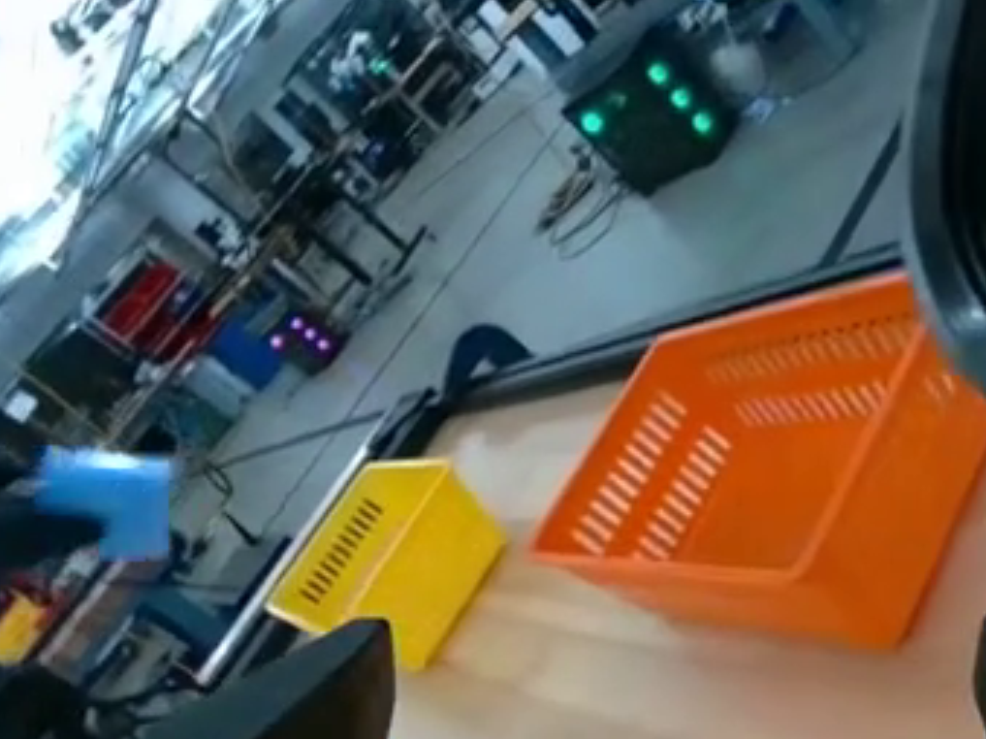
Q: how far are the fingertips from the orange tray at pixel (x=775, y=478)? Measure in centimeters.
The orange tray at pixel (x=775, y=478) is 26.7 centimeters away.
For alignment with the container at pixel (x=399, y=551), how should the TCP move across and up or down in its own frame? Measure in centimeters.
The in-plane displacement from the gripper axis to the container at pixel (x=399, y=551) amounts to 11.6 centimeters to the left and 13.8 centimeters down.
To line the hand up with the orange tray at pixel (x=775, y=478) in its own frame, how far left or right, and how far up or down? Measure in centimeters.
The sideways and vertical offset from the gripper's axis to the orange tray at pixel (x=775, y=478) is 5.4 centimeters to the right and 6.7 centimeters down.
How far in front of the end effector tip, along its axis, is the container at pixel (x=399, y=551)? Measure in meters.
The container at pixel (x=399, y=551) is 0.341 meters ahead.
